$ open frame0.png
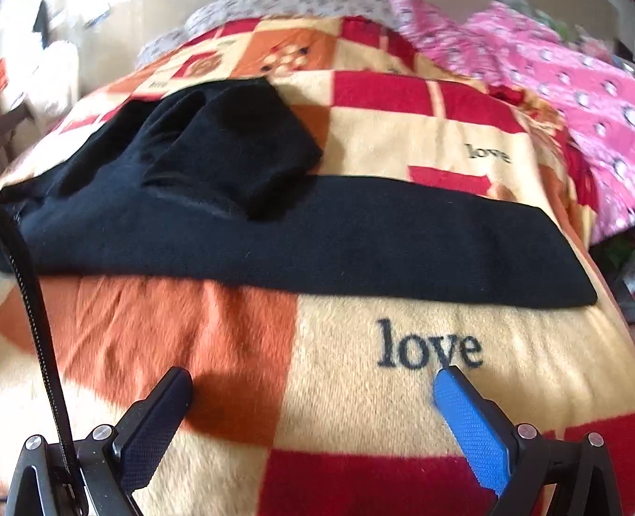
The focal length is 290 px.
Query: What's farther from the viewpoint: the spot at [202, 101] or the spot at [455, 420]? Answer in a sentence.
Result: The spot at [202, 101] is deeper.
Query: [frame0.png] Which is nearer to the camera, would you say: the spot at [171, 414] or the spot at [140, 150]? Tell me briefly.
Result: The spot at [171, 414], by the look of it.
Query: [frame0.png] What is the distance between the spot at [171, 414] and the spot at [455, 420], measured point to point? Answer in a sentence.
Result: My estimate is 10.2 cm.
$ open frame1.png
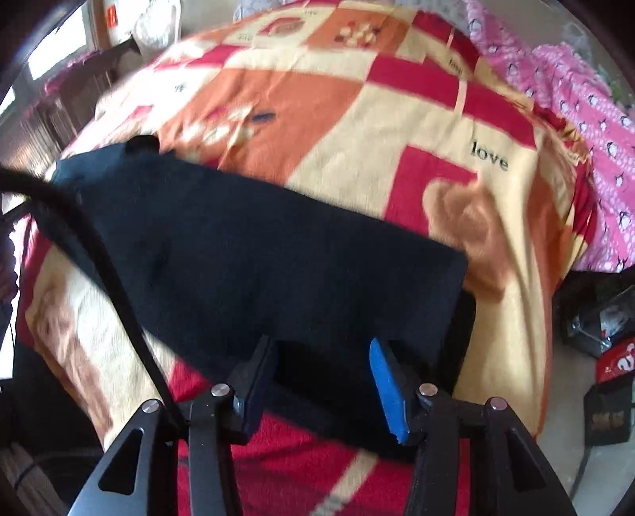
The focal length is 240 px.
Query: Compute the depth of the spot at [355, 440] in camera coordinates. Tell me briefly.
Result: 10.7 cm or so.
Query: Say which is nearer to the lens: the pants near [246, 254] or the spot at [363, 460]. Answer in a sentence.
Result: The spot at [363, 460] is closer.
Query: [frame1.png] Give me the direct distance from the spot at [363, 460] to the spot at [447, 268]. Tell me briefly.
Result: About 12.2 cm.
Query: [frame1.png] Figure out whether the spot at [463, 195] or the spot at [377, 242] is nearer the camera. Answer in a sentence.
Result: That would be the spot at [377, 242].
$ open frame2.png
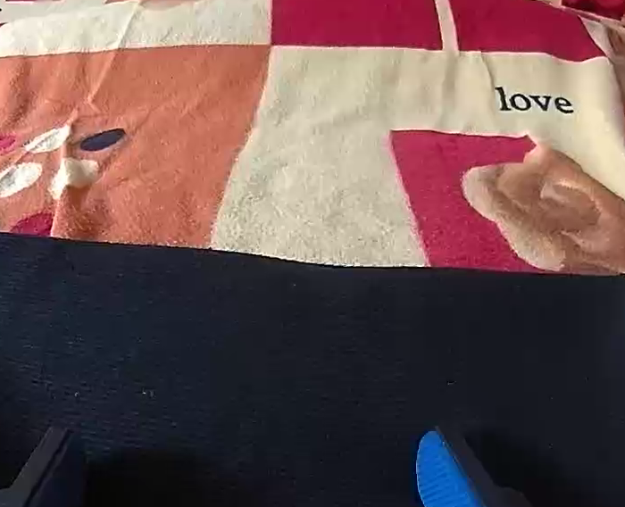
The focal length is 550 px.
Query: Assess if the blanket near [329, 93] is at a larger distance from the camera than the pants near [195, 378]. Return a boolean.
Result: True
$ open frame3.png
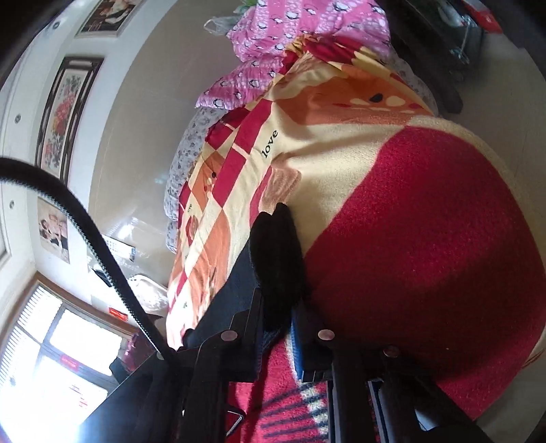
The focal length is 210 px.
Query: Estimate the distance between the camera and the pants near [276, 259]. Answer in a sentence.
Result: It's 12.7 cm away.
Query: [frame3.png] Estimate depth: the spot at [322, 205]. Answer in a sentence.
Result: It's roughly 13.4 cm from the lens.
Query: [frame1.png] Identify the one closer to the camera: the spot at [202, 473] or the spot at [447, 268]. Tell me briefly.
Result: the spot at [202, 473]
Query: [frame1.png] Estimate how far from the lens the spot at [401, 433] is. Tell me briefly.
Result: Close to 6.2 cm.
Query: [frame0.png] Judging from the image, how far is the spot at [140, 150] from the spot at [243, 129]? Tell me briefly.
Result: Somewhere around 10.5 cm.
